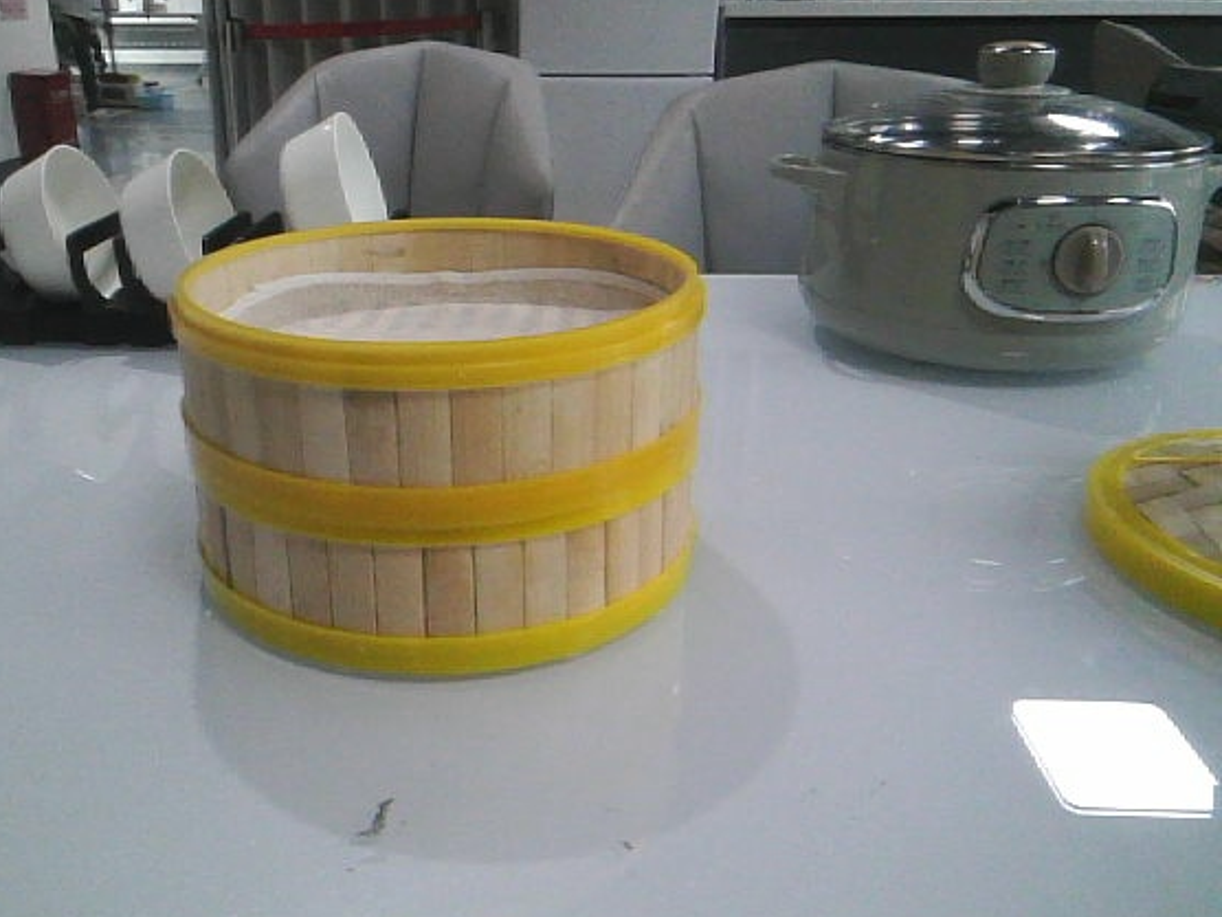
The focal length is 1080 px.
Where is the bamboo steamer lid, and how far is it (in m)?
(1154, 502), 0.479 m
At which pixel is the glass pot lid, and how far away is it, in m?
(1018, 111), 0.697 m
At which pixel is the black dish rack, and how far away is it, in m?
(75, 308), 0.787 m
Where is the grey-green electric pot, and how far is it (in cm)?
(919, 264), 66.5 cm
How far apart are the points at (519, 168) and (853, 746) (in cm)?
119.5
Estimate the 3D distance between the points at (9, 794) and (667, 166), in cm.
88.7
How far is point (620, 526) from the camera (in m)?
0.41
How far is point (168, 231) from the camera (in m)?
0.73
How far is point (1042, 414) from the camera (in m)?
0.66
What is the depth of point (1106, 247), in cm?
62.3
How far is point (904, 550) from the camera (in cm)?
49.5
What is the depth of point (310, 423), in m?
0.37
